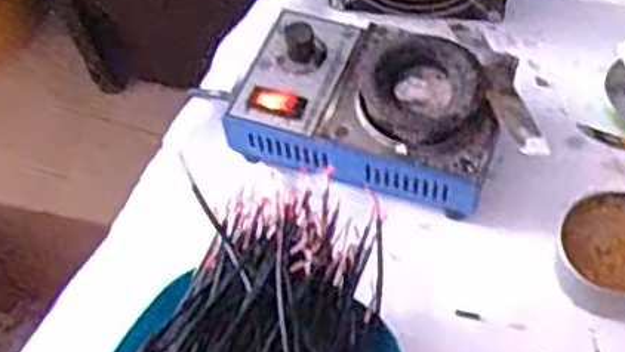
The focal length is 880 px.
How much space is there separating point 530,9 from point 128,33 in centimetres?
84.3

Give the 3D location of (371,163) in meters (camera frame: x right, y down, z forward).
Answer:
(0.032, -0.007, 0.478)

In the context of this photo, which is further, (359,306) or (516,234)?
(516,234)

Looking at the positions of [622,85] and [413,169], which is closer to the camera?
[413,169]

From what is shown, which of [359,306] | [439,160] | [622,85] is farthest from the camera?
[622,85]

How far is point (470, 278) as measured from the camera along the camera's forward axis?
48.4cm

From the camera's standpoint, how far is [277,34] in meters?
0.529

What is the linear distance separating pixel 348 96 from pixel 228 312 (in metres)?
0.157

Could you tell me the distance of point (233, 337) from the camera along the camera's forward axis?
391 millimetres

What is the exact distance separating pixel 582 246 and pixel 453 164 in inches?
3.24

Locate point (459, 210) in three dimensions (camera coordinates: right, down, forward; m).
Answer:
(0.082, 0.019, 0.486)

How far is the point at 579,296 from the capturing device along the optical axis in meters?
0.466

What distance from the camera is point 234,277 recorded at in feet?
1.363

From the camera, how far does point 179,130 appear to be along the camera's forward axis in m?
0.547

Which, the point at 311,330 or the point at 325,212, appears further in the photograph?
the point at 325,212

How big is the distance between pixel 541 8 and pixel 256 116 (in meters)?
0.220

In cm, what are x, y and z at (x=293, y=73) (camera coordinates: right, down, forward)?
(-1.1, -6.0, 52.0)

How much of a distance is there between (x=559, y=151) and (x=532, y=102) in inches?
1.40

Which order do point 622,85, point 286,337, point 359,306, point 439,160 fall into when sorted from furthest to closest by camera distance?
point 622,85
point 439,160
point 359,306
point 286,337

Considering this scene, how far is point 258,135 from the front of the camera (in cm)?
50.2

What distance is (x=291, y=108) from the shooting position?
50.5 centimetres

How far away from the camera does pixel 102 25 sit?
1291 millimetres
